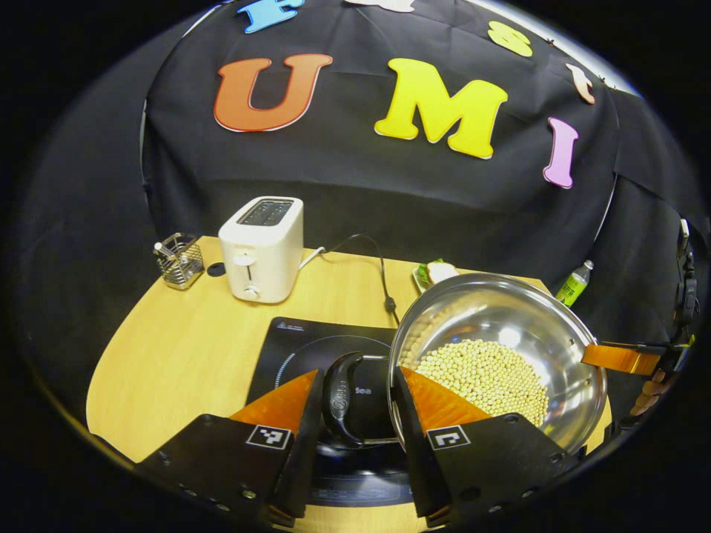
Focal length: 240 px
Query: How far does the tabletop @ [190, 355] lie from the point of view of this shot? (Unit: mm) Tell me briefly.
Result: Estimated at 278 millimetres.
Query: distance from the surface at [482, 139] to the surface at [356, 158]? (Unit: mm) Answer in a sentence.
Result: I'd say 350 millimetres.
Query: What depth does the camera see the surface at [233, 161] at? (Unit: mm) Answer in a sentence.
Result: Its depth is about 498 millimetres.
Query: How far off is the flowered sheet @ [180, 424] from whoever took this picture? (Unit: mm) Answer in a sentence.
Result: I don't see the flowered sheet anywhere in the frame.
Query: Do you have the black induction cooktop in sight? (Y/N)
Result: Y
